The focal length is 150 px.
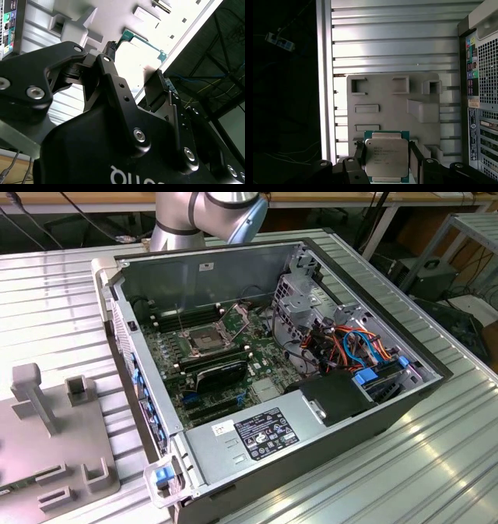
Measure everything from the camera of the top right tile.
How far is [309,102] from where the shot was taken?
3.963ft

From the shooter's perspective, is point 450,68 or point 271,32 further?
point 271,32

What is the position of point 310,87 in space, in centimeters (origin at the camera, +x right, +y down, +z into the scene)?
(-51.3, -5.8, 120.3)

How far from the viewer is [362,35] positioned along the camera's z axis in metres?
0.365

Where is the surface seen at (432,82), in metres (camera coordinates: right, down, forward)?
(0.120, -0.027, 0.319)

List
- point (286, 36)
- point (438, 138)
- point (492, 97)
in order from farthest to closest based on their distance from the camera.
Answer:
point (286, 36)
point (438, 138)
point (492, 97)

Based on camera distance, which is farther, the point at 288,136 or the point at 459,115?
the point at 288,136

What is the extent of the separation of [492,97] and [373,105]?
0.228 m

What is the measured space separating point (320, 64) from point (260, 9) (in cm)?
129.3

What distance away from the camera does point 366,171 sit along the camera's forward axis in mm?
145

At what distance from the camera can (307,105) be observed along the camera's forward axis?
1.209 meters

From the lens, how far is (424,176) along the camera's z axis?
9.0 cm

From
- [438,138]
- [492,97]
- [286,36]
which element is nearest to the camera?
[492,97]

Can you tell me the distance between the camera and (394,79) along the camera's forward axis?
346 mm

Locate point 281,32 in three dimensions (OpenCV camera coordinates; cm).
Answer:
(-74.2, -49.7, 119.3)

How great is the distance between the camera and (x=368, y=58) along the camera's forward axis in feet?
1.199

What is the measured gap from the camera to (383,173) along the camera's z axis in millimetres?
144

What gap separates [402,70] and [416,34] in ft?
0.300

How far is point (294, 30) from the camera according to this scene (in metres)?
1.190

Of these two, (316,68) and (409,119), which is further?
(316,68)

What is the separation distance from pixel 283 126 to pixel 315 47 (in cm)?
69.3

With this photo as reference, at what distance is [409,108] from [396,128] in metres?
0.059

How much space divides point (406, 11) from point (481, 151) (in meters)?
0.361
